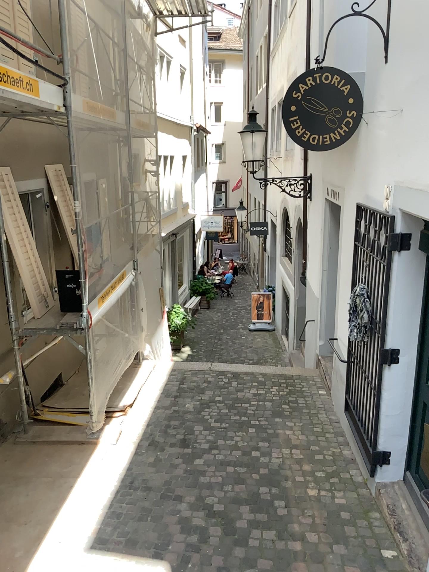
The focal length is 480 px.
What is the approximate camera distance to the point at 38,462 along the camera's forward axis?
4285 millimetres

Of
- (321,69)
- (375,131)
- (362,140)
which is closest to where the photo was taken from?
(321,69)

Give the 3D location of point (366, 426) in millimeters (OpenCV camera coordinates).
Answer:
(1273, 1200, 4023)

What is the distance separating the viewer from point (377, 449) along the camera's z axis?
12.5ft

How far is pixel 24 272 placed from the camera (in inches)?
188

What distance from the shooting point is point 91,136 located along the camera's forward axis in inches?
181

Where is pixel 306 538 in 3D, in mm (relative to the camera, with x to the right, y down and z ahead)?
(626, 1754, 3295)

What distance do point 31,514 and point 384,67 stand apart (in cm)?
412

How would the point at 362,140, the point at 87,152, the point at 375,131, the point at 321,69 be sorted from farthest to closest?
the point at 87,152, the point at 362,140, the point at 375,131, the point at 321,69

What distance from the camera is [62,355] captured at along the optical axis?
4.88m

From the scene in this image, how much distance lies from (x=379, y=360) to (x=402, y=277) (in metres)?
0.66

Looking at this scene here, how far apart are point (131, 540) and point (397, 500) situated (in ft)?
6.43

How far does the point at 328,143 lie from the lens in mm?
3617

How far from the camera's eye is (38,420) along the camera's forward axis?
4.97 m

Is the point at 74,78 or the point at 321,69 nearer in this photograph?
the point at 321,69

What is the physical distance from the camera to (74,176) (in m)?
4.56

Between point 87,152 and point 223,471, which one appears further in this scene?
point 87,152

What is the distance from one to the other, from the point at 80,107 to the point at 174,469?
3382mm

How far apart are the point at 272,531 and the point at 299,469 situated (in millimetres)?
951

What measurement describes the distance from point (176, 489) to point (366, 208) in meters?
2.85

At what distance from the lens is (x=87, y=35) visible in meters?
4.45

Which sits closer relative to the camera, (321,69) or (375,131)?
(321,69)

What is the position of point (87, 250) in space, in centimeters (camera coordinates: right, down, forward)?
(-127, -34, 473)
